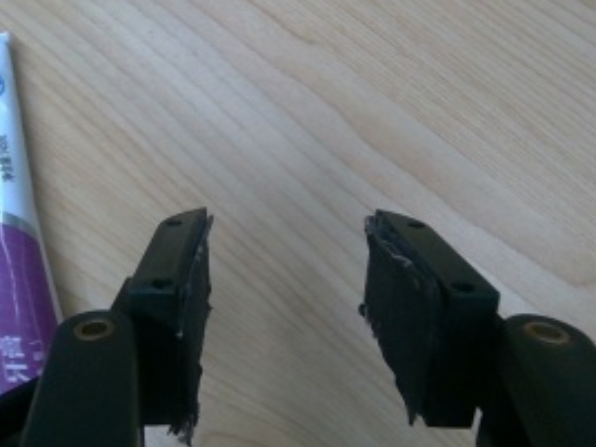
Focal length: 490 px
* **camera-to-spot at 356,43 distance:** 18 cm
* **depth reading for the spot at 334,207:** 17 cm
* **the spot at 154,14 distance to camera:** 17 cm
